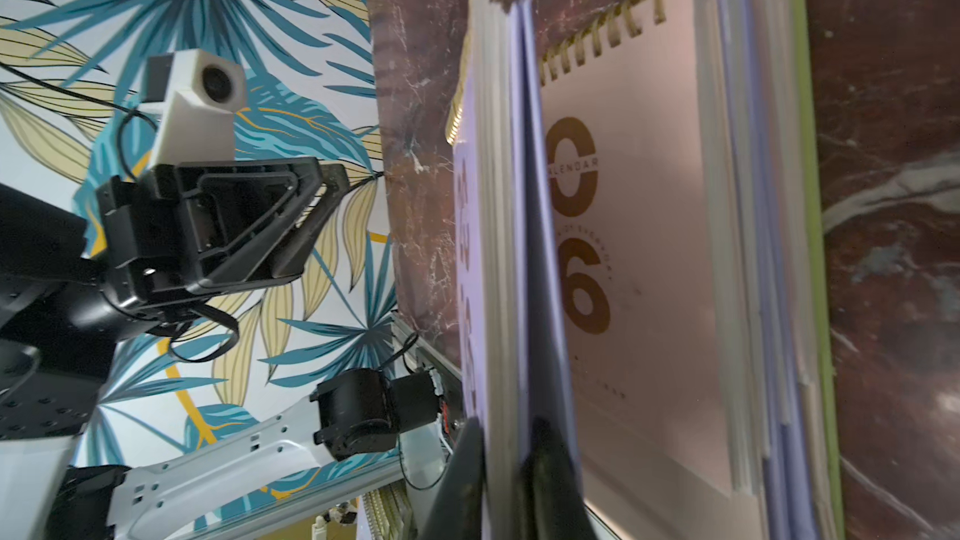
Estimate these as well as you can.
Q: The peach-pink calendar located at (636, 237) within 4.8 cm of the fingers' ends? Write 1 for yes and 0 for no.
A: 0
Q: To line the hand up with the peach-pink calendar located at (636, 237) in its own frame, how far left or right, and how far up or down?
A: right: 4.2 cm; up: 2.6 cm
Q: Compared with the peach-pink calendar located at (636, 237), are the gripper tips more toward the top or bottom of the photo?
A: bottom
